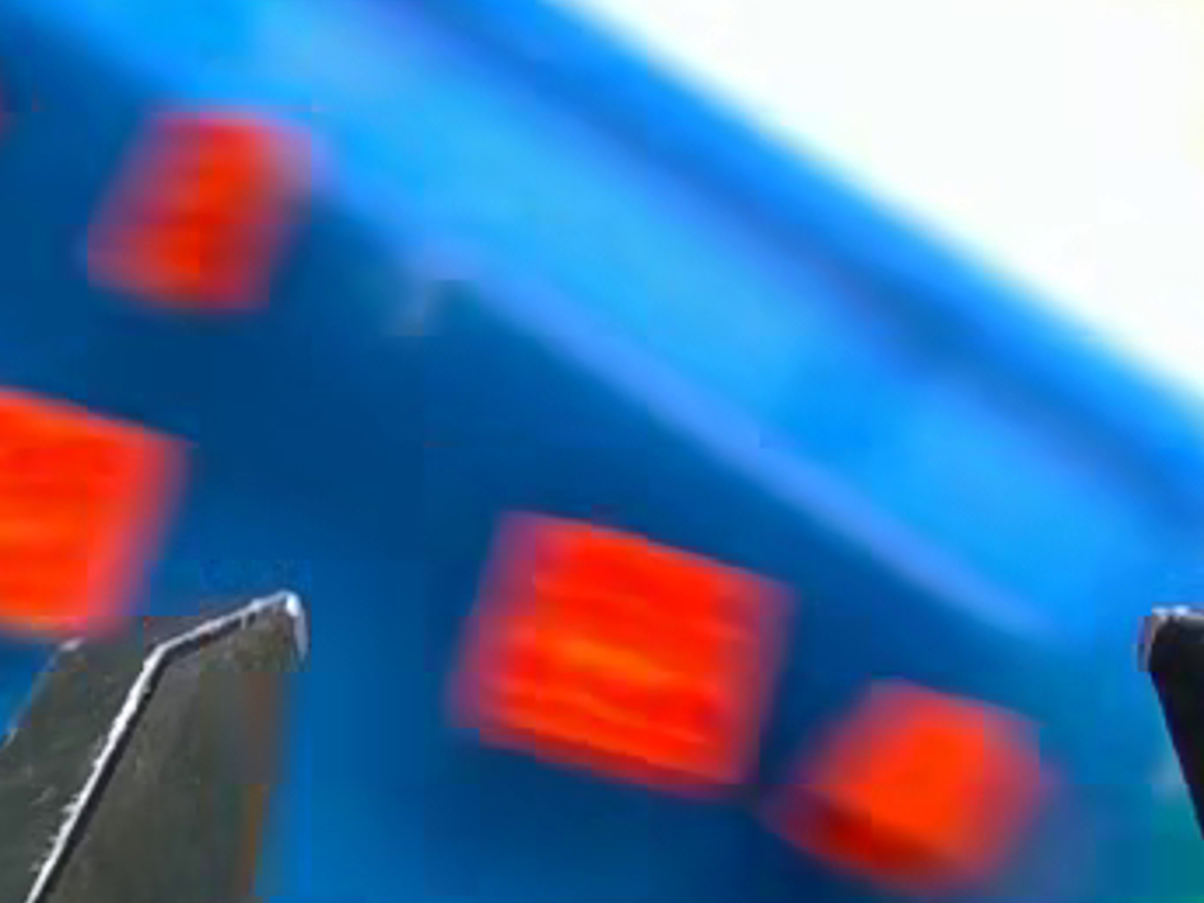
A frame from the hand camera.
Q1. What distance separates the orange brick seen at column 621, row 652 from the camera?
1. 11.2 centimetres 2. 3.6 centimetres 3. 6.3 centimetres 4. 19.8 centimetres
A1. 4

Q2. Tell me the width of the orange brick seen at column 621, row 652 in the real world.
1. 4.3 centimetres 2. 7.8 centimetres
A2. 1

